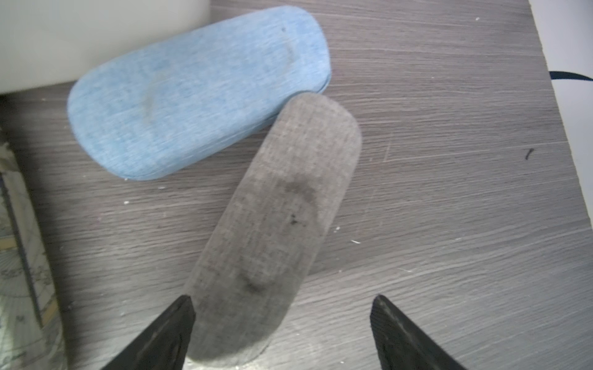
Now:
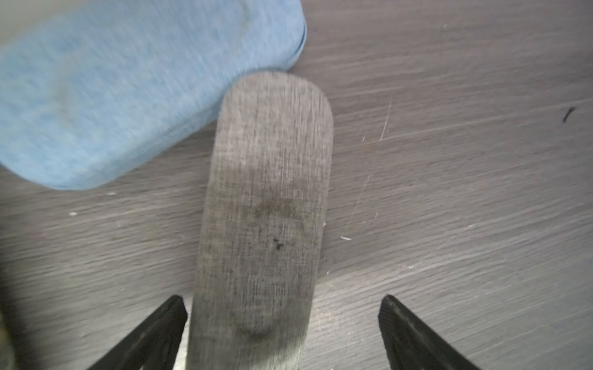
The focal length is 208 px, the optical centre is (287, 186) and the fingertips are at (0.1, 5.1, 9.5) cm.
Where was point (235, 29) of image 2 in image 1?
[281, 66]
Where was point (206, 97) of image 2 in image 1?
[255, 115]
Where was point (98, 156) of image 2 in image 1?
[166, 153]
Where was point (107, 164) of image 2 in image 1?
[170, 160]
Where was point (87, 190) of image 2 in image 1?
[143, 182]
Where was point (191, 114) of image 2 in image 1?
[241, 126]
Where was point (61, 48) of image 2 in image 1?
[153, 67]
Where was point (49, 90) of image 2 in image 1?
[140, 97]
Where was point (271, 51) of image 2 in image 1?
[305, 85]
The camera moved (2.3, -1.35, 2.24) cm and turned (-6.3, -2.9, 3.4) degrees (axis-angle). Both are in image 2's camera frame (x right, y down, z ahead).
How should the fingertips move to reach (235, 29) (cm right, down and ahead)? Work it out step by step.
Same point in image 1: (281, 66)
Lens distortion: small
Corrected for the turn = (281, 66) rotated by (6.3, 2.9, -3.4) degrees = (283, 34)
Shift in x = 283 - 235 = 48 px
Pixels from centre = 283 - 287 = -4 px
Depth = (focal length · move right - pixels from centre · move ahead) / shift = (208 · 2.3 - (-4) · 2.24) / 48 = (478.4 - (-8.96)) / 48 = 487.36 / 48 = 10.2 cm
Right of the camera ≈ -2.5 cm
Down from the camera ≈ -7.2 cm
From the fingertips = (right, down, depth) - fingertips = (-2.5, -7.2, 10.2) - (0.1, 5.1, 9.5) = (-2.6, -12.3, 0.7) cm
Between the fingers? no
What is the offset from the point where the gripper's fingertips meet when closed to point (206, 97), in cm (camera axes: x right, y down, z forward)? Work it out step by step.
Same point in image 1: (255, 115)
Lens distortion: small
Corrected for the turn = (255, 115) rotated by (6.3, 2.9, -3.4) degrees = (260, 91)
Shift in x = 260 - 206 = 54 px
Pixels from centre = 260 - 287 = -27 px
Depth = (focal length · move right - pixels from centre · move ahead) / shift = (208 · 2.3 - (-27) · 2.24) / 54 = (478.4 - (-60.48)) / 54 = 538.88 / 54 = 10.0 cm
Right of the camera ≈ -3.9 cm
Down from the camera ≈ -4.0 cm
From the fingertips = (right, down, depth) - fingertips = (-3.9, -4.0, 10.0) - (0.1, 5.1, 9.5) = (-4.0, -9.1, 0.5) cm
Between the fingers? no
